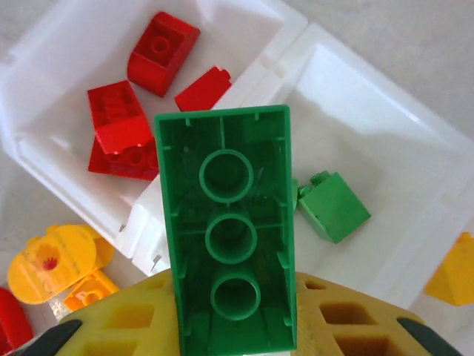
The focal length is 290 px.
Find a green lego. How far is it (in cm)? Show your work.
Location: (224, 161)
Endpoints: (167, 236), (293, 227)
Size in pixels = sqrt((293 - 167)**2 + (236 - 227)**2) = 126 px
True size ~ 3.0 cm
Depth = focal length * true size / size in pixels = 290 * 3.0 / 126 = 6.9 cm
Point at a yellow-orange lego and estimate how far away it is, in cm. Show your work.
Location: (94, 287)
Endpoints: (64, 301), (109, 279)
Size in pixels = sqrt((109 - 64)**2 + (301 - 279)**2) = 50 px
True size ~ 3.6 cm
Depth = focal length * true size / size in pixels = 290 * 3.6 / 50 = 20.9 cm
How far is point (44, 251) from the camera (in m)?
0.197
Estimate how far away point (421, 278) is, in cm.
14.8
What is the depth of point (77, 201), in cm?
19.3
